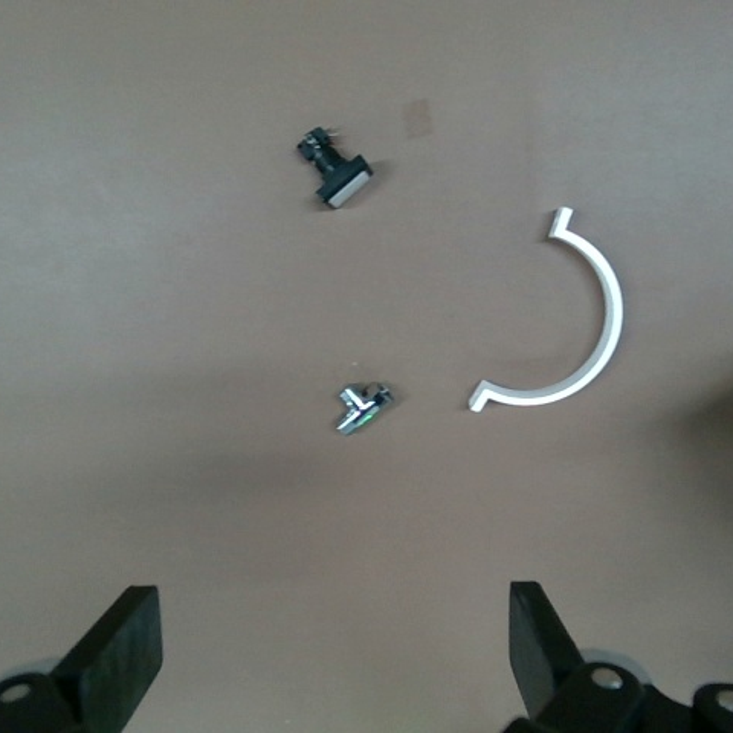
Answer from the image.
Suppose you drive the end effector forward by 62 centimetres. Would you still come up short of the curved strip at 590,370?
Answer: nope
Please state the horizontal and vertical adjustment that aligns the gripper's axis with the curved strip at 590,370. Give it in cm. Round it.
Answer: 20 centimetres right, 3 centimetres up
